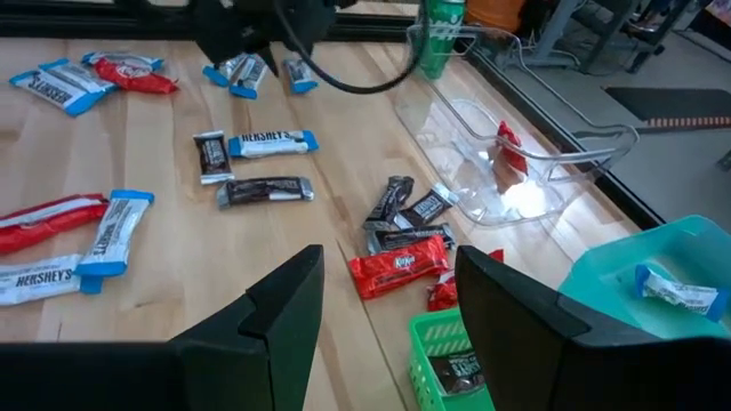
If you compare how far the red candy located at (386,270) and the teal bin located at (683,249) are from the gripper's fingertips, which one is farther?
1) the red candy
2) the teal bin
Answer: 2
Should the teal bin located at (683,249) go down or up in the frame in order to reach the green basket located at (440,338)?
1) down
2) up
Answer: 1
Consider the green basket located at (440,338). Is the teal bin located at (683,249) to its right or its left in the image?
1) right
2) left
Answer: 1
